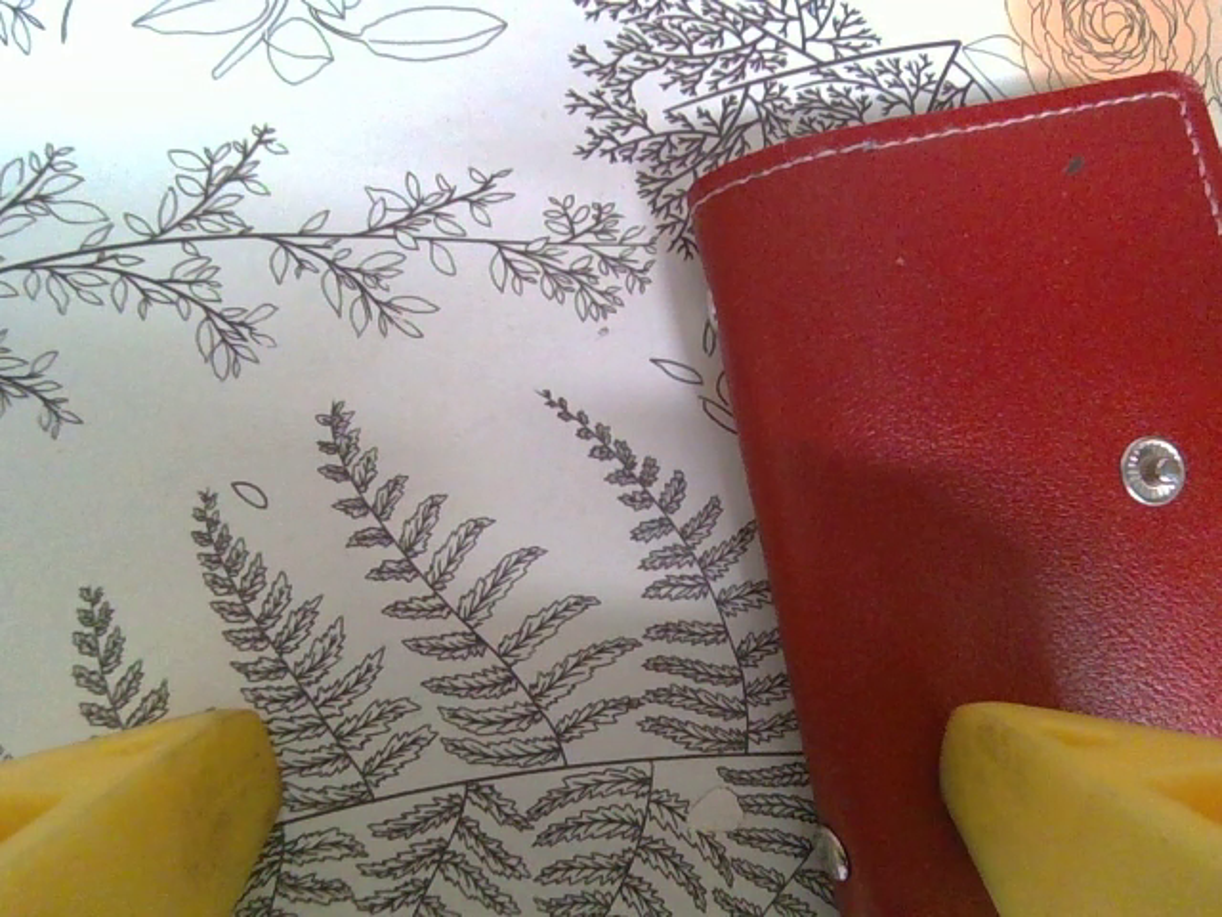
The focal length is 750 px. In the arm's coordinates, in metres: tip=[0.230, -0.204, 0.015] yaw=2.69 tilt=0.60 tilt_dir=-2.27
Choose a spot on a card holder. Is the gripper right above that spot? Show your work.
Card holder: pixel (955, 438)
Going straight down, the gripper lands at: (624, 721)
Offset right in the picture ≈ 0.040 m
Offset up in the picture ≈ 0.036 m
Picture right, in the arm's axes = (cos(yaw), sin(yaw)) = (cos(2.69), sin(2.69)) = (-0.900, 0.436)
Picture up, in the arm's axes = (-sin(yaw), cos(yaw)) = (-0.436, -0.900)
Move = offset right · picture right + offset up · picture up = 0.040 · (-0.900, 0.436) + 0.036 · (-0.436, -0.900) = (-0.052, -0.015) m
New position = tip + move = (0.230, -0.204) + (-0.052, -0.015) = (0.178, -0.219) m
Length of the move = √((-0.052)² + (-0.015)²) = 0.054 m
Lined up (within 0.02 m)? 0.054 ≥ 0.02, so no
